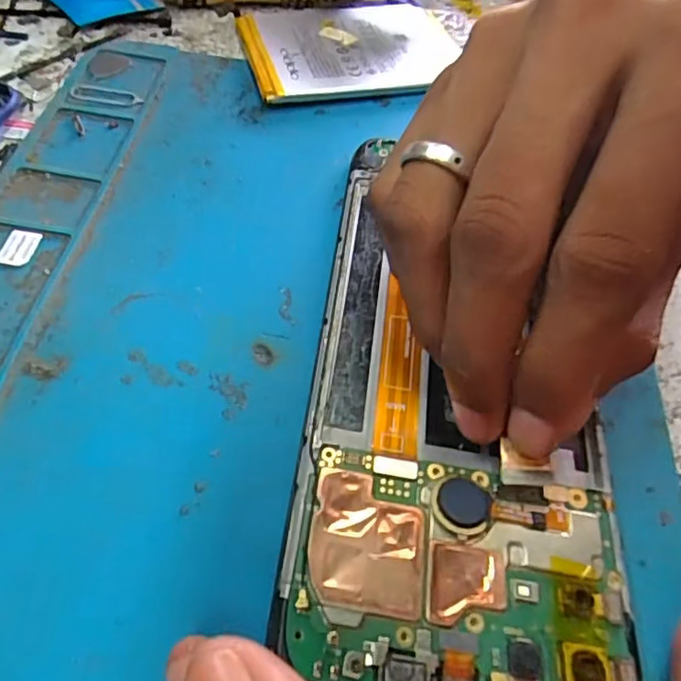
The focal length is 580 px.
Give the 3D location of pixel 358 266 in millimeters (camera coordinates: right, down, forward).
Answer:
(5, -22, 167)

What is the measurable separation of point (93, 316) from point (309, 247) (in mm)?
65

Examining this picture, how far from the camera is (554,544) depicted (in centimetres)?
12.7

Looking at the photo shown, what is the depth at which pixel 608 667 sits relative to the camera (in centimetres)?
11.6

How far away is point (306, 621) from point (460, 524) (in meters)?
0.037

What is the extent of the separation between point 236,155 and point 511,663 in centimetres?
16.0

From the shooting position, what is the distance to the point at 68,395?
139mm

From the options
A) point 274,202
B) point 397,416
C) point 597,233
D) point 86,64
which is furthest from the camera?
point 86,64

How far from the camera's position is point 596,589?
0.404 ft

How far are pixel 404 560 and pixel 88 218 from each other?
0.425ft

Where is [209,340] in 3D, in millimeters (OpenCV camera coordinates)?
(-35, -1, 153)

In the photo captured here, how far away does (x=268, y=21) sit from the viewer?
0.763 feet

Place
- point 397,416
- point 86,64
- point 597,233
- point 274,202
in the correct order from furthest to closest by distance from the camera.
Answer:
point 86,64 → point 274,202 → point 397,416 → point 597,233

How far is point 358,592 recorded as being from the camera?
4.64 inches

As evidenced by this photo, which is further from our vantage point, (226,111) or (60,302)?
(226,111)

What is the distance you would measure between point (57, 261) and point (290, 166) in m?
0.080

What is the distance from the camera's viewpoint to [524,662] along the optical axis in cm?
11.6

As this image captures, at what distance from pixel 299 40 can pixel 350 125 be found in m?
0.051

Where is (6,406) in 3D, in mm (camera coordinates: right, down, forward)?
(-80, 15, 136)

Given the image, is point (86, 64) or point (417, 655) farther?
point (86, 64)

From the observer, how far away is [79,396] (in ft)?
0.458

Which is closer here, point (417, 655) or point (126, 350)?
point (417, 655)

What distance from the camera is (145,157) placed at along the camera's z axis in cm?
18.6
